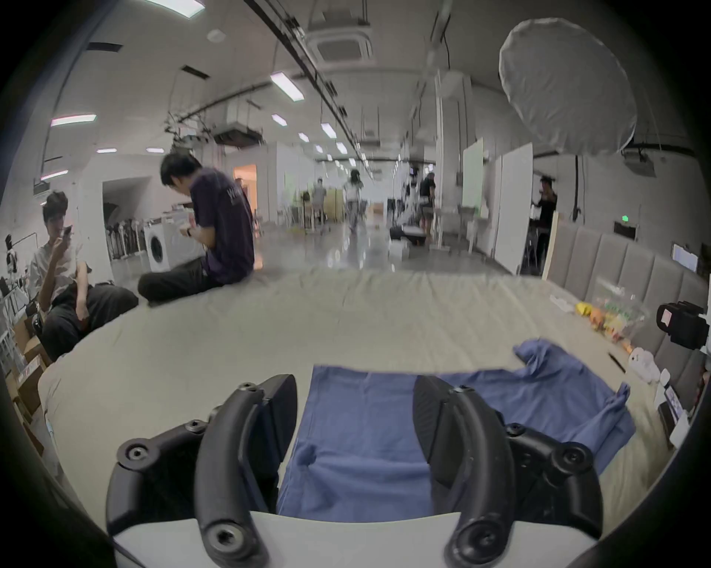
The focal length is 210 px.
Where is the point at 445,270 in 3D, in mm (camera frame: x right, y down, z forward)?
(1149, -183, 2558)

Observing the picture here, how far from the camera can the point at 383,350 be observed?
46.0 cm

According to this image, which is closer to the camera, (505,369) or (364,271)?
(505,369)

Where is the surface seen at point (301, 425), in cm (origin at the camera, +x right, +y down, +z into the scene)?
(-8.5, 22.2, 27.8)

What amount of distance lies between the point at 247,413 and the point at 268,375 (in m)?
0.365

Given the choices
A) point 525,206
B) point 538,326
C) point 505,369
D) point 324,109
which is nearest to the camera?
point 505,369

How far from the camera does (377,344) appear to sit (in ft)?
1.580

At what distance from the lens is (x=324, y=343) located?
0.482m

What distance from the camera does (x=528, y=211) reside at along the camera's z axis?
6.124 feet

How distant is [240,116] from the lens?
4597 millimetres

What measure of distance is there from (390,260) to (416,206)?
57.39 inches

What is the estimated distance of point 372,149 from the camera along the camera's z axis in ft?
20.235

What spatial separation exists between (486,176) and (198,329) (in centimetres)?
442.7

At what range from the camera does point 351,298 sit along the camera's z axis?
70.7 cm

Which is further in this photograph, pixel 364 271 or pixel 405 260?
pixel 405 260

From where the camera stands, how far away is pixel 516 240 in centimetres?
222.2

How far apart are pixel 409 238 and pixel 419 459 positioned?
3816 mm

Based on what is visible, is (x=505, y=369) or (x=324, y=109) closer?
(x=505, y=369)

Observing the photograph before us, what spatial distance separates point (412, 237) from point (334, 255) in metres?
1.533

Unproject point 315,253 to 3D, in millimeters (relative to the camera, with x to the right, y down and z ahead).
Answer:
(-668, -527, 3401)

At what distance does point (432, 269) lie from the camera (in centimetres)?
258.6

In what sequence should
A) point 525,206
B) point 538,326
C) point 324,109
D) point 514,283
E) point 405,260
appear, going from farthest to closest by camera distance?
point 324,109 > point 405,260 > point 525,206 > point 514,283 > point 538,326

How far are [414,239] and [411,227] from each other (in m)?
0.258
